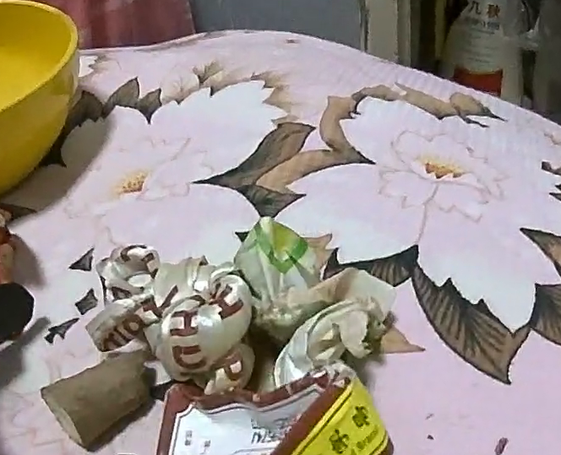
How far does pixel (179, 449) sit from the cloth at (545, 414) (cm)? Number only. 10.0
How do the cloth at (545, 414) and pixel (548, 313) compare, which is closer to the camera? cloth at (545, 414)
Depth of pixel (412, 97) from the viewer (cm)? Number only. 22.7
What is the depth value of pixel (215, 280) (cm)? Number only. 13.7
Would you say pixel (101, 63) sits under 40 centimeters away from the camera? Yes or no? Yes
distance camera pixel (179, 449)
In cm, please. Number only. 10.1
How much is the distance from pixel (215, 280) to pixel (340, 446) (cm)? Number only. 6.1
At what distance from the camera does pixel (340, 446) appear (cm)? Number only. 9.0
